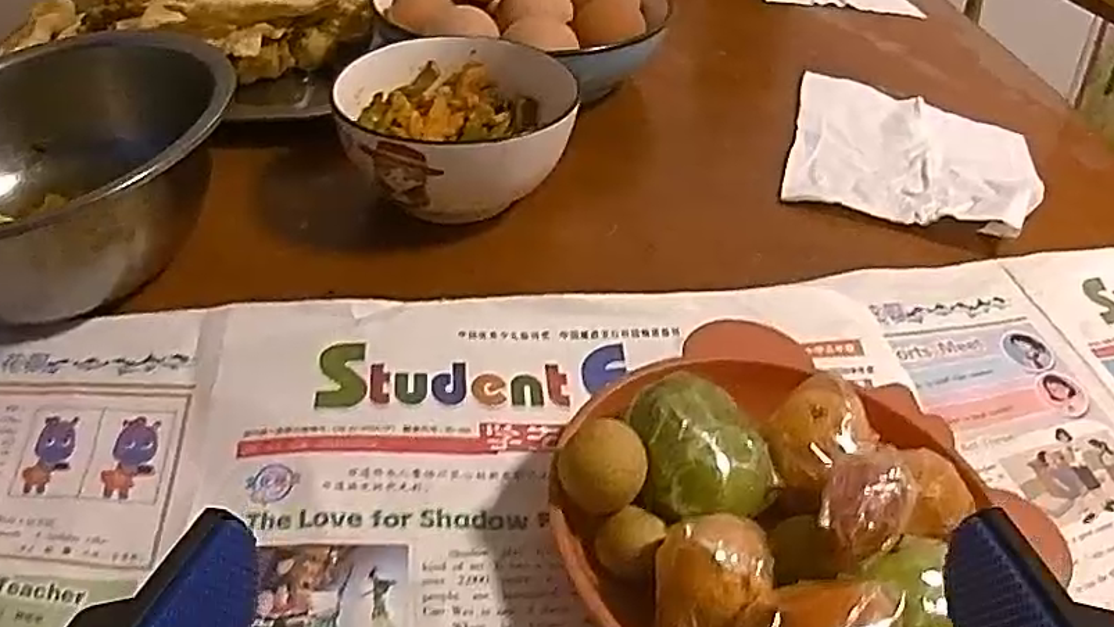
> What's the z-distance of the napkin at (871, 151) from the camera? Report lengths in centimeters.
about 48.5 cm
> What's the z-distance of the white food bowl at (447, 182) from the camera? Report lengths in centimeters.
about 35.1 cm
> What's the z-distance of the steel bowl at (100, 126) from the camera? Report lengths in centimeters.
about 37.9 cm
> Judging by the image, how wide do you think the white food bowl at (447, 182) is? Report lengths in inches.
about 3.9 in
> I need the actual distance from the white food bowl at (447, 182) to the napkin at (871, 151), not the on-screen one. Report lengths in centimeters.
about 26.4 cm
